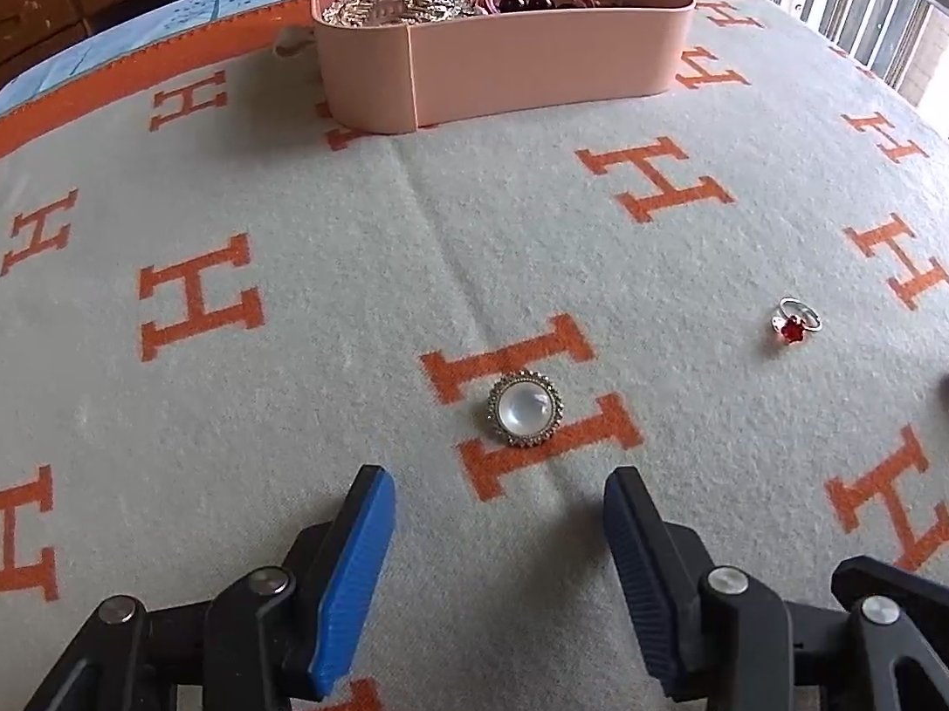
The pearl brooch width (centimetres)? 2.0 cm
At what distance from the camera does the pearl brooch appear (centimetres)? 14.1 cm
